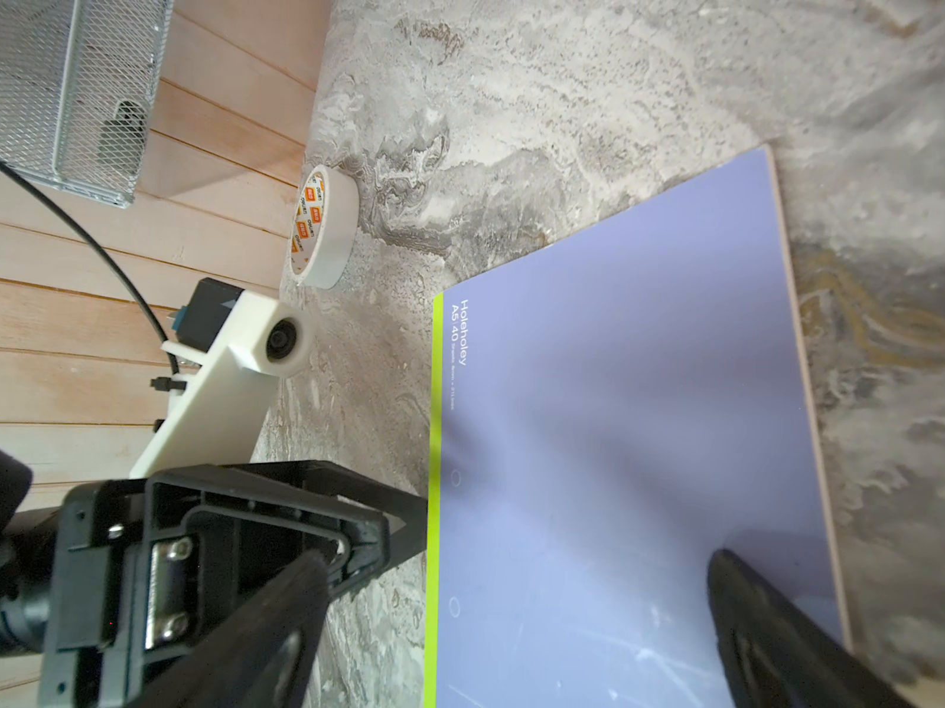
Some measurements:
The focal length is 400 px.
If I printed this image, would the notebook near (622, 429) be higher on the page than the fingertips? Yes.
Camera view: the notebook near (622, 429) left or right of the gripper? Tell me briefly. The notebook near (622, 429) lies to the gripper's right.
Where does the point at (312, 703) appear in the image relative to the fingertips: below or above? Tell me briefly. The point at (312, 703) appears below the fingertips in the image.
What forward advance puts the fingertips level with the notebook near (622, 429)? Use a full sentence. Counting only the direction the gripper points, the notebook near (622, 429) is ahead of the jaw tips by 1.6 in.
